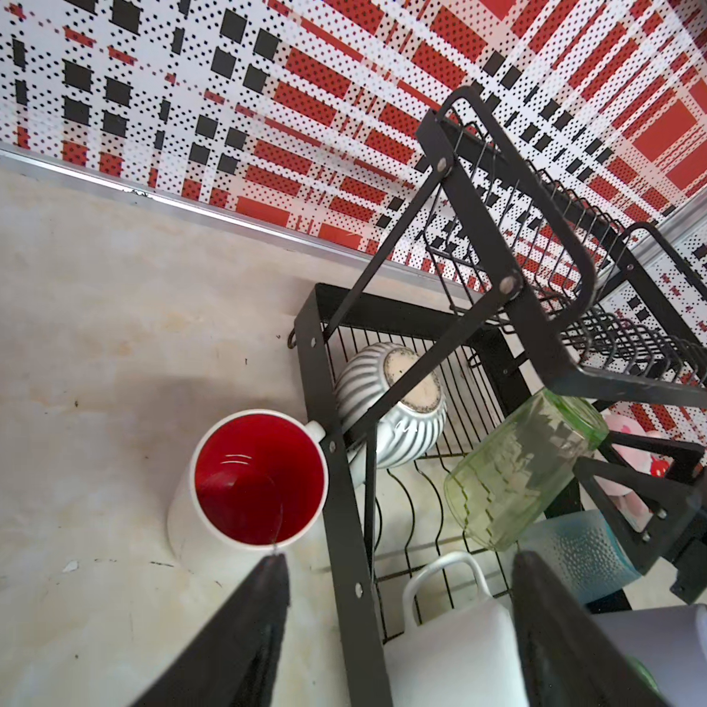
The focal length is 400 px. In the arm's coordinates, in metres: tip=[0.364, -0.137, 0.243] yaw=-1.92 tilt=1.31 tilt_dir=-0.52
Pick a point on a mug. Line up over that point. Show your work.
Mug: pixel (248, 502)
Where the gripper would land: (189, 694)
Offset right in the picture ≈ 0.003 m
Offset up in the picture ≈ 0.105 m
Picture right, in the arm's axes = (cos(yaw), sin(yaw)) = (cos(-1.92), sin(-1.92)) = (-0.342, -0.940)
Picture up, in the arm's axes = (-sin(yaw), cos(yaw)) = (0.940, -0.342)
Move = offset right × picture right + offset up × picture up = 0.003 × (-0.342, -0.940) + 0.105 × (0.940, -0.342) = (0.098, -0.039) m
Goal = tip + move = (0.364, -0.137) + (0.098, -0.039) = (0.462, -0.176) m
Length of the move = √(0.098² + (-0.039)²) = 0.105 m
Lined up to begin with (within 0.02 m)? 0.105 ≥ 0.02, so no
